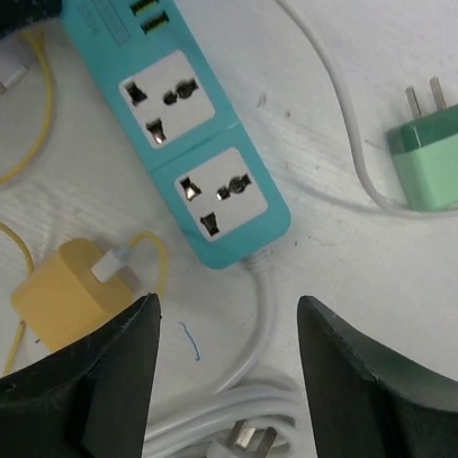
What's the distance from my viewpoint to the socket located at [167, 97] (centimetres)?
In this image, the depth of the socket located at [167, 97] is roughly 20 cm.
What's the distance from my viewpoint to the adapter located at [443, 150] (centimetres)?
In this image, the depth of the adapter located at [443, 150] is roughly 21 cm.
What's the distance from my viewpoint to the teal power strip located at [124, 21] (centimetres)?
In this image, the depth of the teal power strip located at [124, 21] is roughly 20 cm.
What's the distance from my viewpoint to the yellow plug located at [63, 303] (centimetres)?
In this image, the depth of the yellow plug located at [63, 303] is roughly 21 cm.
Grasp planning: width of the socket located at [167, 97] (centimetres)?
To fit around the socket located at [167, 97], the fingers should spread 3 cm.
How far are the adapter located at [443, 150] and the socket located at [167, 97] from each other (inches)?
The distance separating the adapter located at [443, 150] and the socket located at [167, 97] is roughly 5 in.
